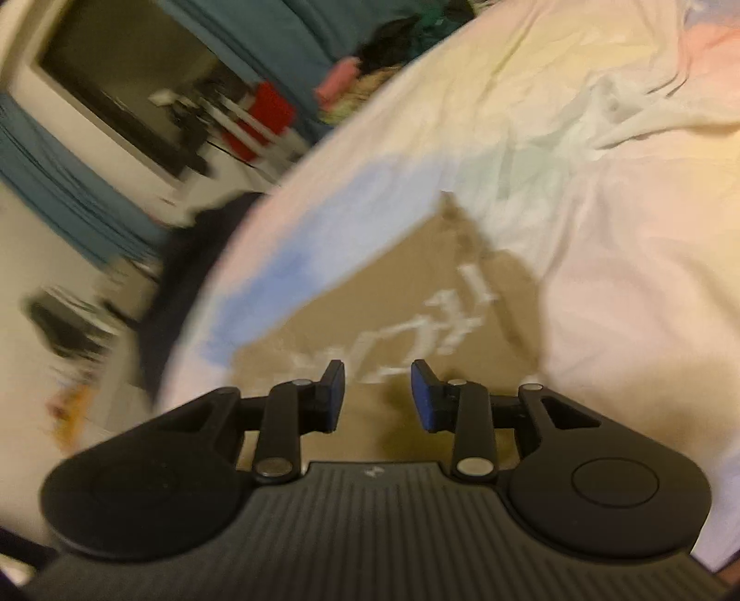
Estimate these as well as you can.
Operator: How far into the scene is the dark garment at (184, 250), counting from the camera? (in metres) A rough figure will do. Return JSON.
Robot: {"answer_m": 0.60}
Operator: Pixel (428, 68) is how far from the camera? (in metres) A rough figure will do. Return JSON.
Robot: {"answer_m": 0.47}
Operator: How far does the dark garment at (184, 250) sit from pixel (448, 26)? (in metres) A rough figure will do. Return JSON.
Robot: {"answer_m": 1.05}
